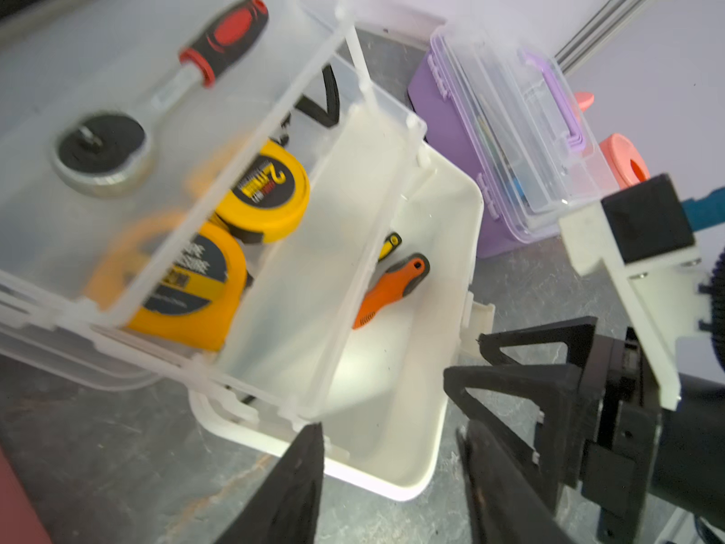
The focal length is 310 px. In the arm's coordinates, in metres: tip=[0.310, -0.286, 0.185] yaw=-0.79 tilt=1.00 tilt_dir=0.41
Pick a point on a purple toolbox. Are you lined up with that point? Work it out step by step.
Purple toolbox: at (460, 142)
Where the gripper would land if lowered vertically: (276, 428)
Gap right in the picture ≈ 0.155 m
Gap up in the picture ≈ 0.281 m
Picture right, in the arm's axes = (cos(yaw), sin(yaw)) = (cos(-0.79), sin(-0.79)) = (0.704, -0.710)
Picture up, in the arm's axes = (-sin(yaw), cos(yaw)) = (0.710, 0.704)
Move = gap right * picture right + gap up * picture up = 0.155 * (0.704, -0.710) + 0.281 * (0.710, 0.704) = (0.309, 0.088) m
New position = tip + move = (0.310, -0.286) + (0.309, 0.088) = (0.619, -0.198) m
Distance to move = sqrt(0.309^2 + 0.088^2) = 0.321 m
Lined up (within 0.02 m)? 0.321 >= 0.02, so no
